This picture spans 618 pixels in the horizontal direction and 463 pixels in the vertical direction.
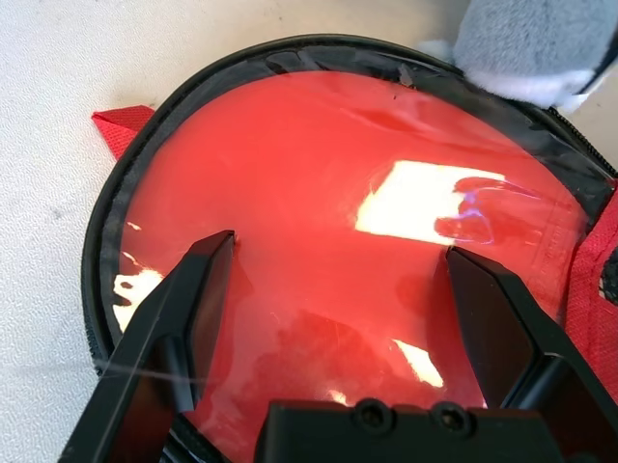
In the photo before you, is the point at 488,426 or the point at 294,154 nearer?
the point at 488,426

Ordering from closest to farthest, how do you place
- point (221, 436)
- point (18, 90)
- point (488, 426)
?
1. point (488, 426)
2. point (221, 436)
3. point (18, 90)

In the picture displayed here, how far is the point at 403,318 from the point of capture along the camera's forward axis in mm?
124

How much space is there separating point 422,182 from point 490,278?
51 mm

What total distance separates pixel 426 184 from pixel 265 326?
76 mm

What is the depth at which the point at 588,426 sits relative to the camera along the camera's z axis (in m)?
0.069

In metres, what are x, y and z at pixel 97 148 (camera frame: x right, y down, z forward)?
(-0.086, -0.035, 0.155)

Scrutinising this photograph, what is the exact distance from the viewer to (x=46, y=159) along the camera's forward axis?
0.495ft

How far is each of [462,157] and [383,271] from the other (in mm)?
55

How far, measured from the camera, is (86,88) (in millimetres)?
161

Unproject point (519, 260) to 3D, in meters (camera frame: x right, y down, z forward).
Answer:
(0.073, 0.009, 0.131)

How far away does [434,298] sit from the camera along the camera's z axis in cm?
12.7

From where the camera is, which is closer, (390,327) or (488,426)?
(488,426)

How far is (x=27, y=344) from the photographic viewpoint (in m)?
0.130

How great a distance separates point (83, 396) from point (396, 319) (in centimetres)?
10.7

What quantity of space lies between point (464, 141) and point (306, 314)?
9.0cm

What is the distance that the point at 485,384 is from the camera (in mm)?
96

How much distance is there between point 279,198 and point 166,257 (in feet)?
0.141

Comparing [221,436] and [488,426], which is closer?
[488,426]

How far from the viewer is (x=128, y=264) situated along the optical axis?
4.88 inches

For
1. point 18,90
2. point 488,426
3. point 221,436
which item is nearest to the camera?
point 488,426

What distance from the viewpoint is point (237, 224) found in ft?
0.428

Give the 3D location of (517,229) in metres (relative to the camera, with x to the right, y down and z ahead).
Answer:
(0.074, -0.002, 0.134)
